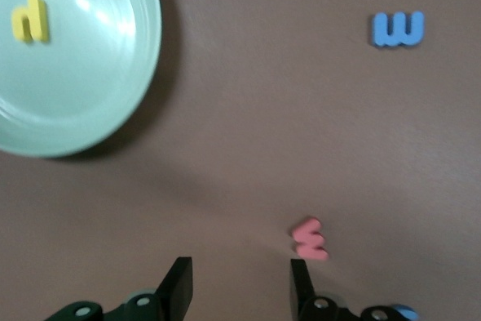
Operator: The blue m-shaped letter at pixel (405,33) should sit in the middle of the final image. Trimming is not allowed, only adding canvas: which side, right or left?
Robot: Right
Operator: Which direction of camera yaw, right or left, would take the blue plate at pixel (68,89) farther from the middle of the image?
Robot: Right
